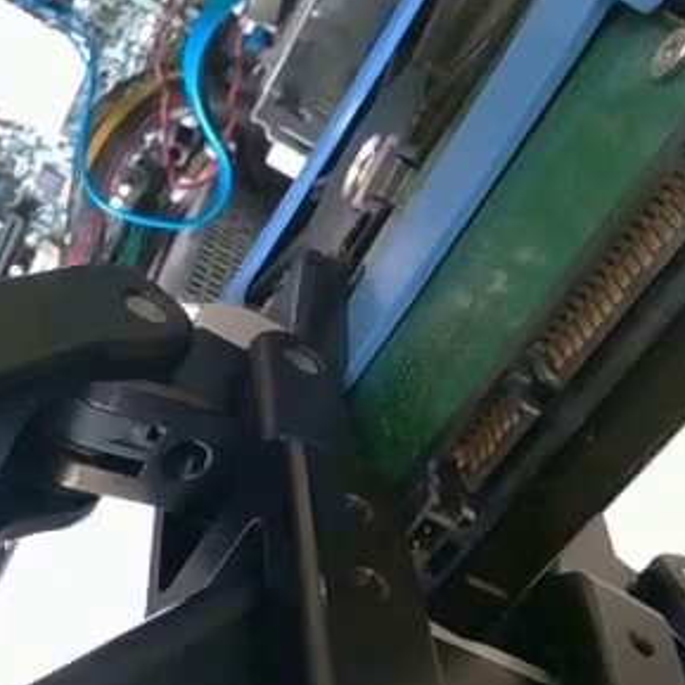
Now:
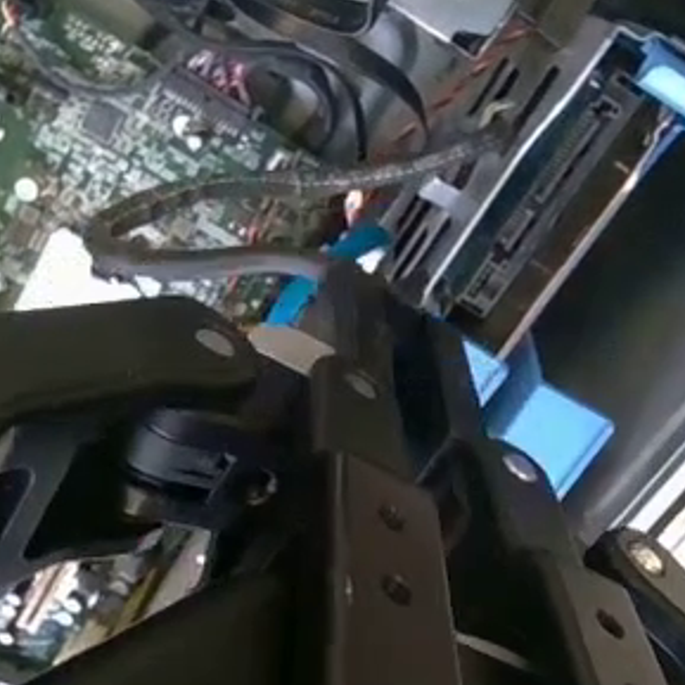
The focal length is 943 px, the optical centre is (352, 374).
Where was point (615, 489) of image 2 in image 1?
hidden
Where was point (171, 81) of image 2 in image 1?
out of view
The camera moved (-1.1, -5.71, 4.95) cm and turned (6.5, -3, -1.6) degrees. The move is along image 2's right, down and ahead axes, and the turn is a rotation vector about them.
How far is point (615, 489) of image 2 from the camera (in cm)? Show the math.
Match in image 1: hidden, so can't triangulate
Depth ~ 23.4 cm
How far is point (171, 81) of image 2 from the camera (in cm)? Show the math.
Match in image 1: out of view, so can't triangulate
Depth ~ 32.4 cm
